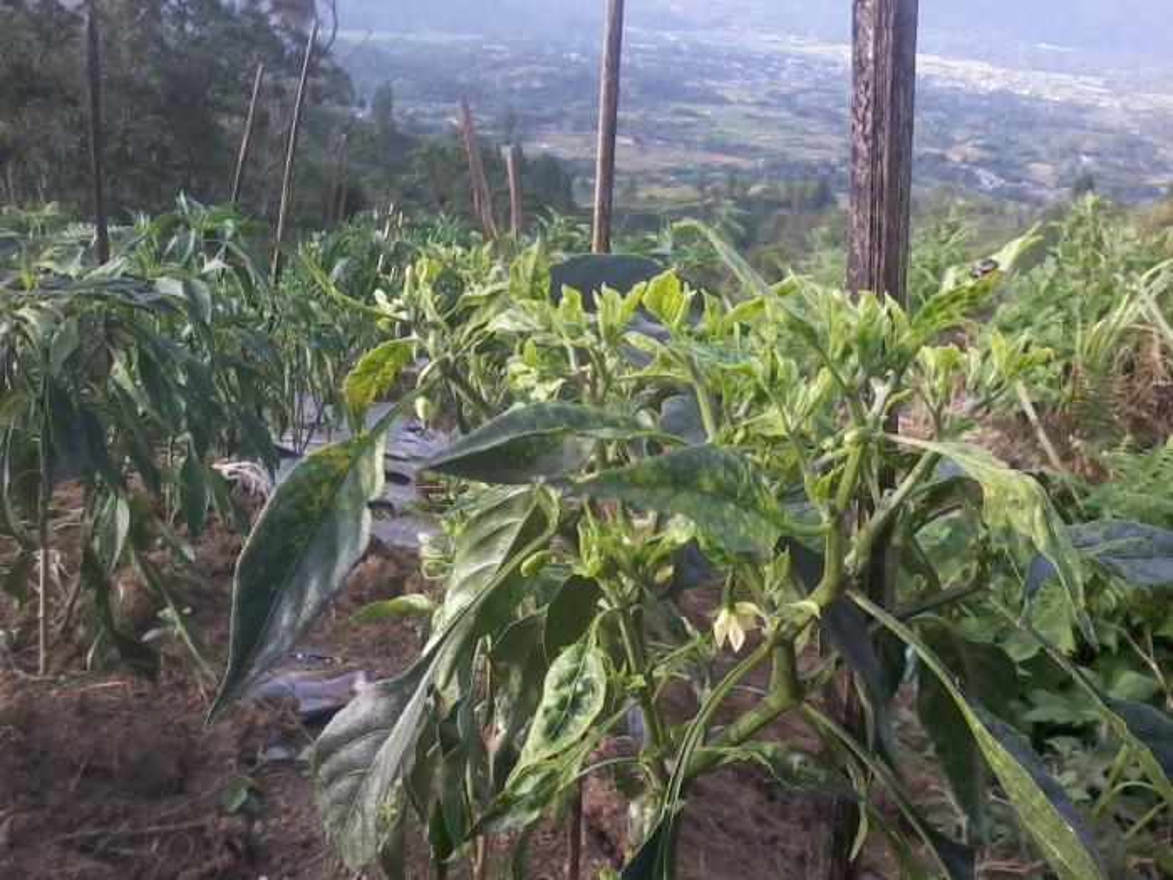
Q: Need depth of the green stem at (644, 693) from the camera.
a: 1034mm b: 601mm c: 1779mm
A: b
Q: Out of the mottled leaf at (300, 553) and pixel (525, 654), which is closer in?
a: the mottled leaf at (300, 553) b: pixel (525, 654)
A: a
Q: What is the true 3D distance from the green stem at (644, 693) to pixel (525, 654)?
a: 91mm b: 60mm c: 208mm d: 138mm
A: b
Q: At what distance from the camera does pixel (699, 498) appear?
a: 961mm b: 686mm c: 490mm
A: c
Q: What's the distance to pixel (565, 704) from the camera position?
a: 553mm b: 307mm c: 1796mm d: 997mm
A: a
Q: Pixel (699, 498) to the mottled leaf at (300, 553), how far?
a: 264mm b: 133mm c: 34mm d: 67mm
A: b
Q: Need depth of pixel (1002, 485) from the camera.
a: 821mm b: 489mm c: 292mm d: 174mm
A: b
